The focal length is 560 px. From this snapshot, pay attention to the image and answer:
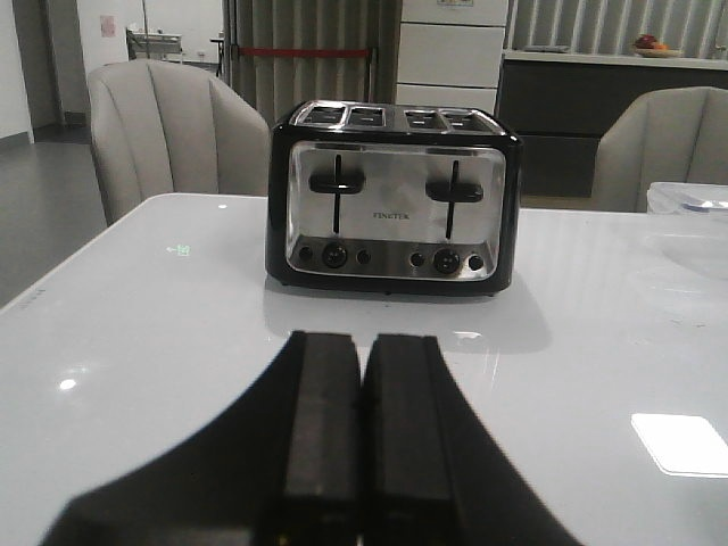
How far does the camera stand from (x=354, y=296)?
595 mm

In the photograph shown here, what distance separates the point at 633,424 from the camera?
41.3 cm

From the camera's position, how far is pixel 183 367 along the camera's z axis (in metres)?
0.456

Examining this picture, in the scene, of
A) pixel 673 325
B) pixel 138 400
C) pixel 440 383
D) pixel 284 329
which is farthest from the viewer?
pixel 673 325

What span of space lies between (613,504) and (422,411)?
12.45 inches

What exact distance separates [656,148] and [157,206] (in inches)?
55.99

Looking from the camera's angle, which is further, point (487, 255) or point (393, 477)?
point (487, 255)

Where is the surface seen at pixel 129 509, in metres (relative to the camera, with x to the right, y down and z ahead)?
(-0.026, 0.028, 0.061)

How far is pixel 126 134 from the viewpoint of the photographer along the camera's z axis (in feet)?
4.564

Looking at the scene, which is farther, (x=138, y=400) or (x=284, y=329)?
(x=284, y=329)

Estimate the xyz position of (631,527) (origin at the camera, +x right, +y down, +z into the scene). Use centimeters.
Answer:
(15.5, 16.2, 32.6)

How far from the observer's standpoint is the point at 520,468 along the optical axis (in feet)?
1.204

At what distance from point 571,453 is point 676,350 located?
0.205 meters

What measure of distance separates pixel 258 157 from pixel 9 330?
3.807 ft

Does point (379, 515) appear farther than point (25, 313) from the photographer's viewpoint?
No

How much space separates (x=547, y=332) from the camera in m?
0.539

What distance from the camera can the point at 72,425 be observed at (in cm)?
38.6

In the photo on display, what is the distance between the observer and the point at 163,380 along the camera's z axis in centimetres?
43.8

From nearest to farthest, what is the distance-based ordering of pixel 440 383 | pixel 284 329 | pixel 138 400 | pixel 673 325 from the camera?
pixel 440 383, pixel 138 400, pixel 284 329, pixel 673 325

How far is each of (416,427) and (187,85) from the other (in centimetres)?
161.9

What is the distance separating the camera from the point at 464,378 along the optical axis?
0.460 metres

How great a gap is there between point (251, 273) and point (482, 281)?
258 mm

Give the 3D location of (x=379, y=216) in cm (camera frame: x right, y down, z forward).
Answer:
(1.5, -3.2, 56.6)
